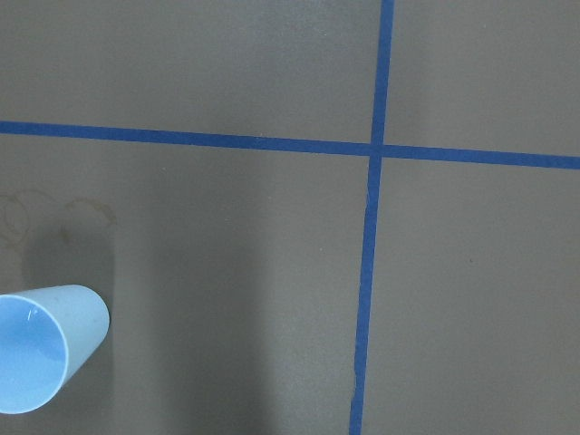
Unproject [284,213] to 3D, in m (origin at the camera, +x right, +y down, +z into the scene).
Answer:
(-0.005, -0.002, 0.338)

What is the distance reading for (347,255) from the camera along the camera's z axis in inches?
13.34

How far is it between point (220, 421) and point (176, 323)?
0.090 m

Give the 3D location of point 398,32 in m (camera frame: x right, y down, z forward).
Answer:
(0.085, -0.145, 0.329)

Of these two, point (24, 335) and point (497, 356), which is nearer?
point (24, 335)

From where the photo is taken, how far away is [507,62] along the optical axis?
0.329m

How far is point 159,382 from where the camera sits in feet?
1.138

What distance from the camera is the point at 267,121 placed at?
0.334 metres

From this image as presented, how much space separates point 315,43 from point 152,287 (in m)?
0.236

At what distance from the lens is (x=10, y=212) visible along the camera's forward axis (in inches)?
13.42

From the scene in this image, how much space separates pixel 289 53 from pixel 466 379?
301mm

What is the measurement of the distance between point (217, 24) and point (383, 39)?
0.431 ft

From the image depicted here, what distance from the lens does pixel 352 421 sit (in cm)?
34.7

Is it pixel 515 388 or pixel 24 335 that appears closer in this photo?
pixel 24 335

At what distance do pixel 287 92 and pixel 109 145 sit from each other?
0.491 ft

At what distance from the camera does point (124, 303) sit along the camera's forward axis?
0.344m

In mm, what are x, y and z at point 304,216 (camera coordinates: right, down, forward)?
(12, 0, 338)

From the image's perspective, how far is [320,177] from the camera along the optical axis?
1.101 feet

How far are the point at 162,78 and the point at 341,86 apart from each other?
142mm

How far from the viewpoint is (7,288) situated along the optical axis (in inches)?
13.57
